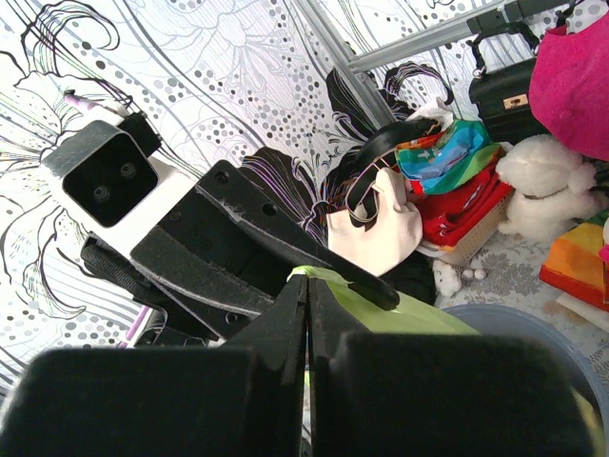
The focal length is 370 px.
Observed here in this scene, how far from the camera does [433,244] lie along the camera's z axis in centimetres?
78.9

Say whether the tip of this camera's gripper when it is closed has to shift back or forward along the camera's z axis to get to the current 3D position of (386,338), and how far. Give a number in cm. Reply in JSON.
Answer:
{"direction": "back", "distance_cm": 11.5}

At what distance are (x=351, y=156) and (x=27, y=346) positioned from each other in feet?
2.852

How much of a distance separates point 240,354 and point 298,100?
951 millimetres

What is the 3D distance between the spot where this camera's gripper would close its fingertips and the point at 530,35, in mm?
654

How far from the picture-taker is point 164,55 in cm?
75.3

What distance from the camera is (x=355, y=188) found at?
2.937ft

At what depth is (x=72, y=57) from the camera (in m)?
0.681

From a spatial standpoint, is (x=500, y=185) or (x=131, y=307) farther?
(x=131, y=307)

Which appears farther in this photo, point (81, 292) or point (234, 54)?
point (234, 54)

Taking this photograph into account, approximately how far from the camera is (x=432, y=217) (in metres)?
0.791

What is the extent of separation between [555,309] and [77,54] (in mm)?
986

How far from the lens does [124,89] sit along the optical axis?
73.0 cm

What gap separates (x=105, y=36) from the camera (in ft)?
2.291

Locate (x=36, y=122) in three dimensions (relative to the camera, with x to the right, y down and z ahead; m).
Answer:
(-0.496, -0.205, 0.672)

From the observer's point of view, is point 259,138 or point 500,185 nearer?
point 500,185

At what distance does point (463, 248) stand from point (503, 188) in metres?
0.144

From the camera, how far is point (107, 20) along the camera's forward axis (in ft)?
2.282

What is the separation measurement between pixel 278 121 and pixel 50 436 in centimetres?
92.4

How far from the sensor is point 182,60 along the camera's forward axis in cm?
77.2

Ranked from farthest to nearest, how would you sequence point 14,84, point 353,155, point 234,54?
point 353,155, point 234,54, point 14,84

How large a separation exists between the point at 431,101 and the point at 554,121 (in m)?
0.394

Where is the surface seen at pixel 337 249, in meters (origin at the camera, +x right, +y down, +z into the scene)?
(0.081, 0.041, 0.958)

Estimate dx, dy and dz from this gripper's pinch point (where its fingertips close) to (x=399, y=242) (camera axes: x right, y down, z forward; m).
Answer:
(0.200, 0.000, 0.646)

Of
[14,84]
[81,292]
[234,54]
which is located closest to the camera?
[14,84]

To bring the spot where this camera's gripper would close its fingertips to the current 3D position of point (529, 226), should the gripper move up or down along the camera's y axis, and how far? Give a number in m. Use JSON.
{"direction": "up", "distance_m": 0.033}

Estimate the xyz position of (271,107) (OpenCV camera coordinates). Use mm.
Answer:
(-83, -305, 890)
